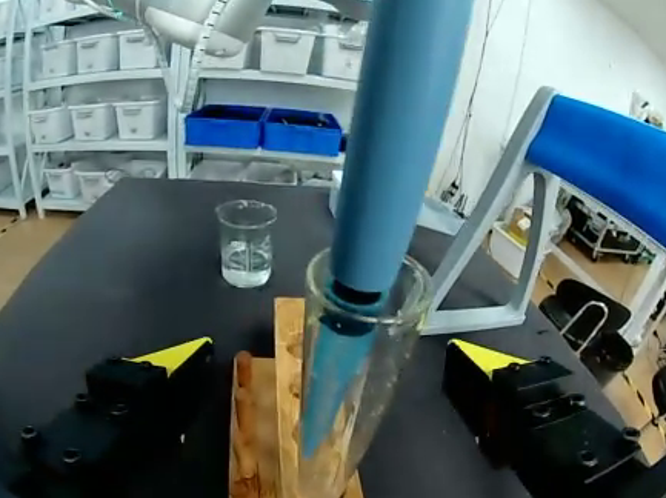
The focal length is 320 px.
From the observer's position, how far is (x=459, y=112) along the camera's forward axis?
2237 mm

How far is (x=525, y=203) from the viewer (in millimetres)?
2791

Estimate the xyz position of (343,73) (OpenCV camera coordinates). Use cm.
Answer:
(5.5, -89.8, 148.7)

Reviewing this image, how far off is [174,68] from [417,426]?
1803 mm

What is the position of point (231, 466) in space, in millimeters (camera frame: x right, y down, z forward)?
(-67, 147, 174)

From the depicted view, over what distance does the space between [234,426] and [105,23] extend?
250.4 centimetres

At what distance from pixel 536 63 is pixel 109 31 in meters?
3.367

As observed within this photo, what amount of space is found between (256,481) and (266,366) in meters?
0.105

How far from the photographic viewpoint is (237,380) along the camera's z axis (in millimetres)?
200

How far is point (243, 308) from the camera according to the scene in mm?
329

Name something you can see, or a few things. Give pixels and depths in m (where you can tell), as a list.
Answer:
- wooden rack (262, 484): 0.162 m
- test tube (377, 380)

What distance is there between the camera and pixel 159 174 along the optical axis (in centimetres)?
170.2

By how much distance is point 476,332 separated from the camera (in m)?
0.342

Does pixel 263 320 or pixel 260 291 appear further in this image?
pixel 260 291

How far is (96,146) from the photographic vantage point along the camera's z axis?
1483 millimetres

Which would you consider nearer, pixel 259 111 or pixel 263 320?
pixel 263 320

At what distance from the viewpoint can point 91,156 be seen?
1694mm

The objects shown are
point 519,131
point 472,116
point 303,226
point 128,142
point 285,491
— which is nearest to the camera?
point 285,491
